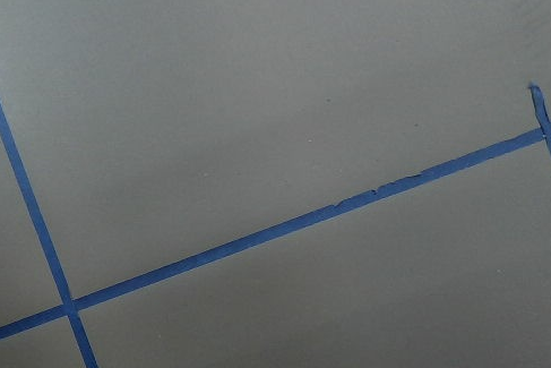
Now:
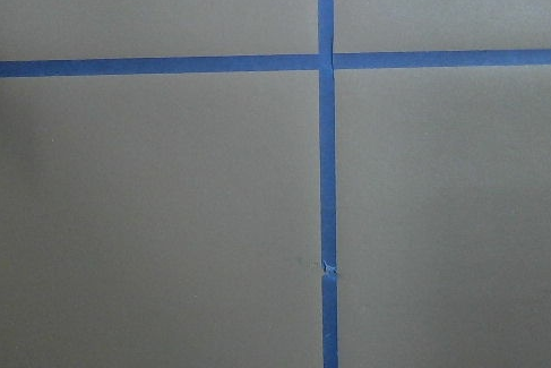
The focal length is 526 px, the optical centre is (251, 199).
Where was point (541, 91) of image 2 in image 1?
[232, 276]
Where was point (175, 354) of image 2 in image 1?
out of view
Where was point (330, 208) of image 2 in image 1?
out of view
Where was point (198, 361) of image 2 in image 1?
out of view
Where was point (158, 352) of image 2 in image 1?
out of view
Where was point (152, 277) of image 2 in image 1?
out of view
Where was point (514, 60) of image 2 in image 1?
[203, 261]
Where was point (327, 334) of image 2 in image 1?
out of view
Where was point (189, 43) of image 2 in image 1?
out of view
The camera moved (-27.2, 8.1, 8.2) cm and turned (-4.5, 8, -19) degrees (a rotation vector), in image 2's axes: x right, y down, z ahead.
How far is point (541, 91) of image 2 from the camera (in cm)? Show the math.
In image 1: (232, 276)
Lens distortion: small
Without the rotation = (232, 276) rotated by (4.5, -8, 19) degrees = (142, 213)
Shift in x = 142 - 541 = -399 px
Pixels from centre = 142 - 251 = -109 px
Depth = (focal length * move right - pixels from centre * move ahead) / shift = (526 * (-27.2) - (-109) * 8.2) / (-399) = (-14307.2 - (-893.8)) / (-399) = -13413.4 / (-399) = 33.6 cm
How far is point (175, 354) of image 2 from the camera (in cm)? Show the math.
In image 1: out of view, so can't triangulate
Depth ~ 34.7 cm
